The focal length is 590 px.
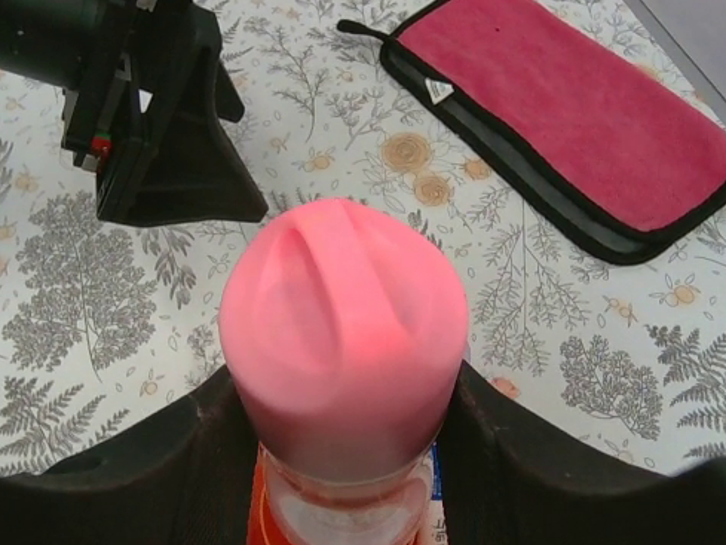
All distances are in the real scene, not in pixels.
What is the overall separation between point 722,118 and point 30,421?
54.8cm

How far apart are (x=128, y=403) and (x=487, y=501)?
331 millimetres

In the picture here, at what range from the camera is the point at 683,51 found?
19.78 inches

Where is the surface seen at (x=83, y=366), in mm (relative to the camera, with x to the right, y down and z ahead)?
(-184, 62, 379)

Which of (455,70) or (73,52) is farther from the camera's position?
(455,70)

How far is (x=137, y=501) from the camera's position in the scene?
0.061 metres

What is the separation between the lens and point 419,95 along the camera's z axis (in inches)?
18.77

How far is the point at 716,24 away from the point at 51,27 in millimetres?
480

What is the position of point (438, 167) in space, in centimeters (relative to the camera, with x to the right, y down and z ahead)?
(5.7, -8.0, 44.5)

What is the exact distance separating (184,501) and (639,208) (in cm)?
40.6

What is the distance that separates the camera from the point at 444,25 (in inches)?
19.98

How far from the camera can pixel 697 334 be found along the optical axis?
374 millimetres

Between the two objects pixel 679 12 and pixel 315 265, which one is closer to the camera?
pixel 315 265

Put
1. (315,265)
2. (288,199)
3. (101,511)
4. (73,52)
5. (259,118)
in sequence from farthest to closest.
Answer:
(259,118) → (288,199) → (73,52) → (315,265) → (101,511)

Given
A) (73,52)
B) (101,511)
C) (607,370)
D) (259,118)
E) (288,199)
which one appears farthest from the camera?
(259,118)

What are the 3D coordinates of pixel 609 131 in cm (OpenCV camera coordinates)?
(18.7, -10.7, 44.6)

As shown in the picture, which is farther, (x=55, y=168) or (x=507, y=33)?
(x=507, y=33)

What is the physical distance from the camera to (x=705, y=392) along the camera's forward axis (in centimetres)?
35.6

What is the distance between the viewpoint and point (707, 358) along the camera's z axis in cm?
36.6

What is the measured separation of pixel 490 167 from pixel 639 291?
0.454ft

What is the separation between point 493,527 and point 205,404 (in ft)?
0.169

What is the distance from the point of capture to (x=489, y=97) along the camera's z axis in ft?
1.526

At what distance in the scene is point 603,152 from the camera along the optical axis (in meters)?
0.437
